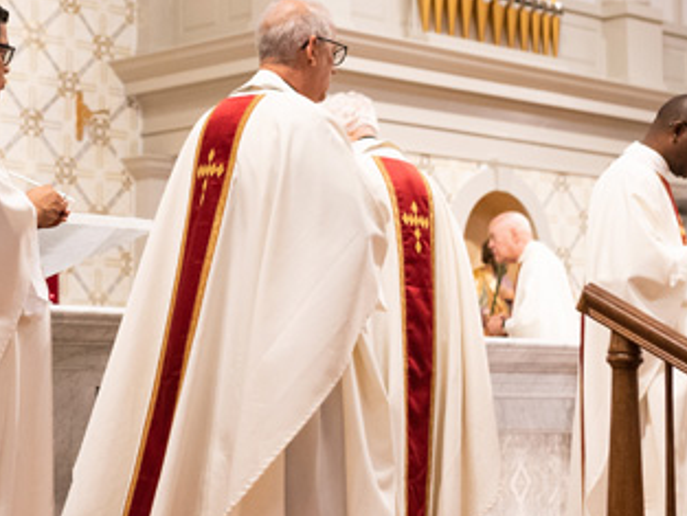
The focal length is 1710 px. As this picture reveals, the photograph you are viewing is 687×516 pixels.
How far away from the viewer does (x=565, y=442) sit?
8.39 m

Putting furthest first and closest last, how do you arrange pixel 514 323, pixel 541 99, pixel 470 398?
1. pixel 541 99
2. pixel 514 323
3. pixel 470 398

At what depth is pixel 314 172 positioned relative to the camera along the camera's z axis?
4340mm

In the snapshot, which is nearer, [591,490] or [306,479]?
[306,479]

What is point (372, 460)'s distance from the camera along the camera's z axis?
431 centimetres

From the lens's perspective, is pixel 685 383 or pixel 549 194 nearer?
pixel 685 383

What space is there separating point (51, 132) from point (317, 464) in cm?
593

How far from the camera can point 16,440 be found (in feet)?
13.5

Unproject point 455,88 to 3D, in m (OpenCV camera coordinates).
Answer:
(0.68, -1.03, 10.56)

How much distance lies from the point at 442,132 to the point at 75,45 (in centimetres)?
233

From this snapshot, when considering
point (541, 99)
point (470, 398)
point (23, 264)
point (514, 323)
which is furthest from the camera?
point (541, 99)

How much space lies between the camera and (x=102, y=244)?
5.07 meters

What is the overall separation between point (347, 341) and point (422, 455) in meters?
1.03

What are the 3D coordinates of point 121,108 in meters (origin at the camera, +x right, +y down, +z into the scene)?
(-1.34, -0.90, 10.29)

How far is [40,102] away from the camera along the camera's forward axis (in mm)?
9815

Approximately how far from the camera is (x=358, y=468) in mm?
4250

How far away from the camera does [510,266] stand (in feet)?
35.0

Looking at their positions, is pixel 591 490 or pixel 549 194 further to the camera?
pixel 549 194

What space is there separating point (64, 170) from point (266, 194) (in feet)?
18.7

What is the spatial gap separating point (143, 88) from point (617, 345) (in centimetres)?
653

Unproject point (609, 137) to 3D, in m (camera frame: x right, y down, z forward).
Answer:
(1.78, -0.82, 11.90)

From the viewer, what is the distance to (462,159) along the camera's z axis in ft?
35.4

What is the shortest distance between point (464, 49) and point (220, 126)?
6312mm
